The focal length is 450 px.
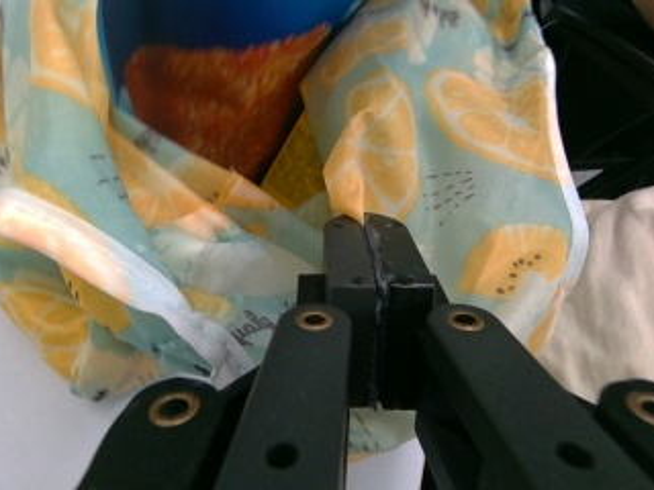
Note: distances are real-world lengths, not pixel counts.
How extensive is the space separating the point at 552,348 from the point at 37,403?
25.0 cm

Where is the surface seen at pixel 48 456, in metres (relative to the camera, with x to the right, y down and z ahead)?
(-0.092, 0.070, 0.144)

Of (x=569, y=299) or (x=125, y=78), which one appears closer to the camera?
(x=125, y=78)

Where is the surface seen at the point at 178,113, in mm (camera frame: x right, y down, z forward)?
(-46, -41, 135)

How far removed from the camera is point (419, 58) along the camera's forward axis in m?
0.142

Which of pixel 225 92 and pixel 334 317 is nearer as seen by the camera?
pixel 334 317

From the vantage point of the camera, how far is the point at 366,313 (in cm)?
8.1

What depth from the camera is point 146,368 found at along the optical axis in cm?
14.0

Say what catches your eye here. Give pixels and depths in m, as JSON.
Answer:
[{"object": "blue snack packet", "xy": [221, 70], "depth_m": 0.122}]

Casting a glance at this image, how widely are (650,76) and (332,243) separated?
17.29 inches

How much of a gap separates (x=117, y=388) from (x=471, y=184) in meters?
0.131

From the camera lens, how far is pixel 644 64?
1.280 ft

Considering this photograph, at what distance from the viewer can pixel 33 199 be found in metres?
0.084

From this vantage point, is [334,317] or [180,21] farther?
[180,21]

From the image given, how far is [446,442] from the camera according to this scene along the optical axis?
0.232 feet

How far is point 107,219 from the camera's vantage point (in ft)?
0.293

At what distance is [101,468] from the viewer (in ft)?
0.162
